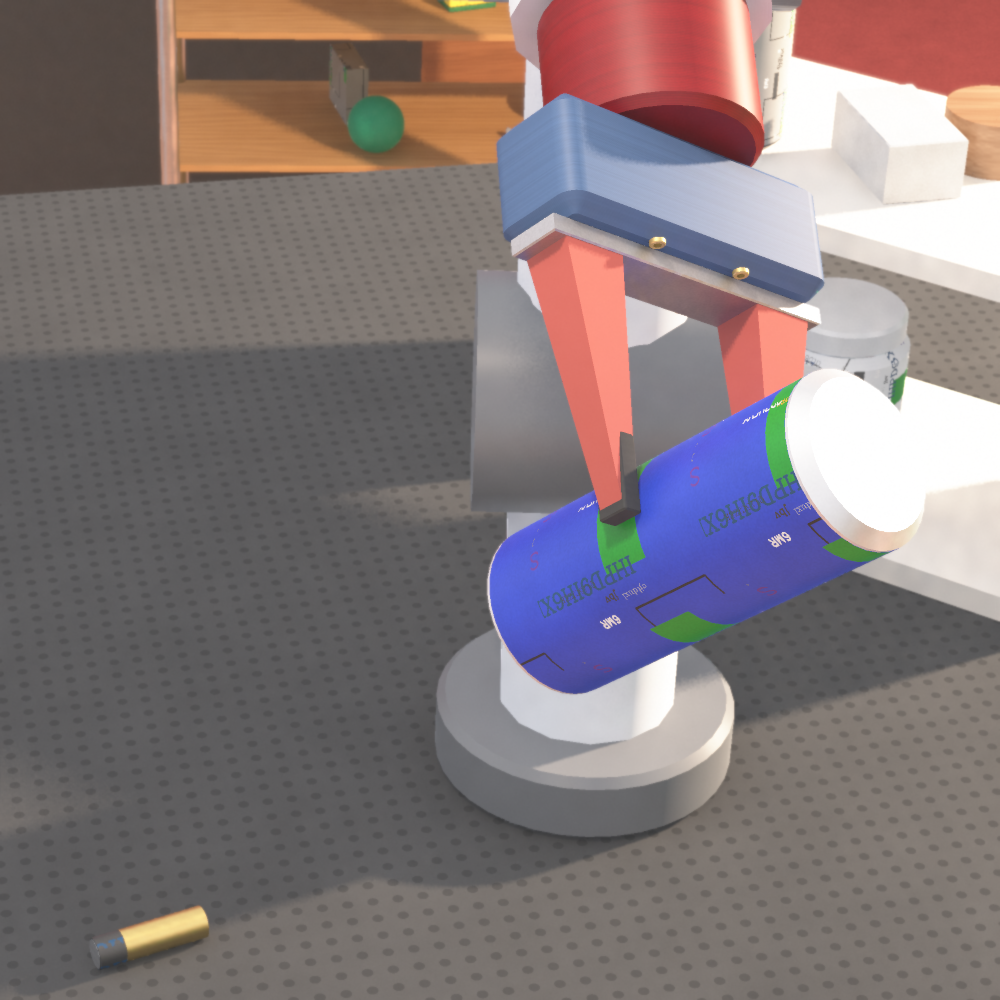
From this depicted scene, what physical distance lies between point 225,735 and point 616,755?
19.5 centimetres

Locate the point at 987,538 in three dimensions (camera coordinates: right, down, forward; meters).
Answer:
(0.262, 0.021, 1.454)

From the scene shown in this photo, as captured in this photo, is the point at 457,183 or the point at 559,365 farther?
the point at 457,183

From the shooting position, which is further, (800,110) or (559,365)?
(800,110)

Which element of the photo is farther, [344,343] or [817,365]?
[344,343]

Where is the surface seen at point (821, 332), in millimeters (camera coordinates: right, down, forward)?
(168, -87, 1409)

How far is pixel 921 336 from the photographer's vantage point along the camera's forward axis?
1680 millimetres

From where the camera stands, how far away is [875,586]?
1.436 m

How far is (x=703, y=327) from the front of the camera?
3.791 ft

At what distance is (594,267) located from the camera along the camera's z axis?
0.776m

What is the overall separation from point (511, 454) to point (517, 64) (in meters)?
2.809

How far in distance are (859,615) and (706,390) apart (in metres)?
0.302

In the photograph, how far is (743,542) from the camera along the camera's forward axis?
732mm

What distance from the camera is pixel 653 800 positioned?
1238 mm

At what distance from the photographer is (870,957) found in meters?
1.183

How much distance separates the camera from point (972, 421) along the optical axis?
1.562m

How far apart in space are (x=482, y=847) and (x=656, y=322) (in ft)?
0.858

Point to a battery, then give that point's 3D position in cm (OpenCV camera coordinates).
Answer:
(149, 937), at (-15.0, 18.7, 115.8)
